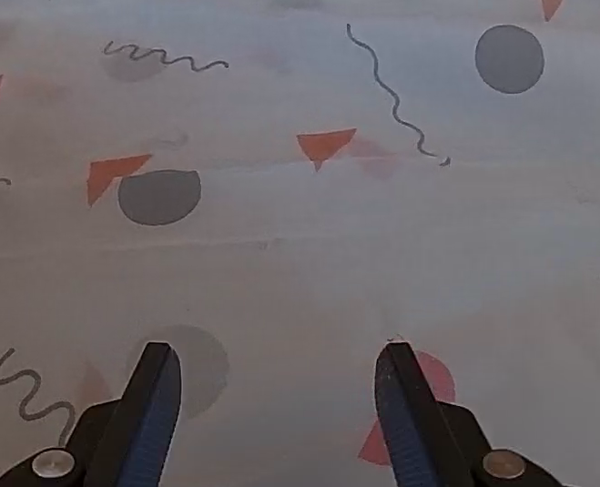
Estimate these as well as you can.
What's the camera's distance to the spot at pixel (348, 377)? [mm]
=> 157 millimeters
Depth check: is the spot at pixel (216, 465) in front of the spot at pixel (207, 285) from the camera's point of view? Write 1 for yes and 0 for no.
=> 1
Along the viewing direction, how far away is the spot at pixel (366, 459)? [mm]
=> 141 millimeters
Find the depth of the spot at pixel (338, 71). [mm]
=> 246 millimeters
what is distance of the spot at pixel (28, 53) to the camera
[mm]
=> 259 millimeters
Depth estimate for the spot at pixel (391, 148), please. [mm]
=> 219 millimeters
